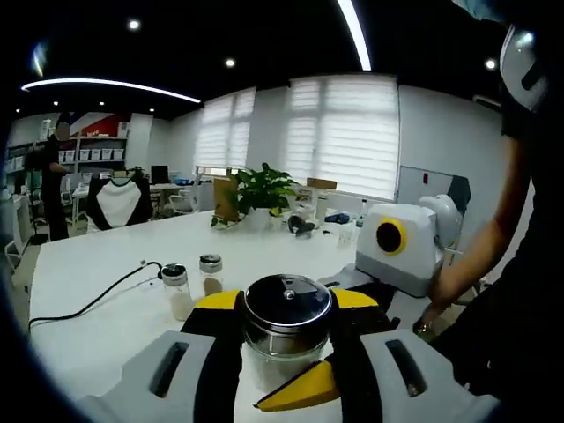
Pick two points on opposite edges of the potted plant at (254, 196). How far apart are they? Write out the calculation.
True size ≈ 31.6 cm
Opposite edges: (237, 211), (282, 172)
Size in the image = √((282 − 237)² + (211 − 172)²) = 60 px
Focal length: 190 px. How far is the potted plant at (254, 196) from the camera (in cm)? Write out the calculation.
Depth = focal length × true size ÷ size in the image = 190 × 31.6 ÷ 60 = 100.1 cm
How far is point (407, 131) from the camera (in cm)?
189.7
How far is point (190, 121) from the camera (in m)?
3.928
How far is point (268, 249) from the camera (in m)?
0.784
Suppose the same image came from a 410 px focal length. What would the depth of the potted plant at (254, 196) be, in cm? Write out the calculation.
Depth = focal length × true size ÷ size in the image = 410 × 31.6 ÷ 60 = 215.9 cm
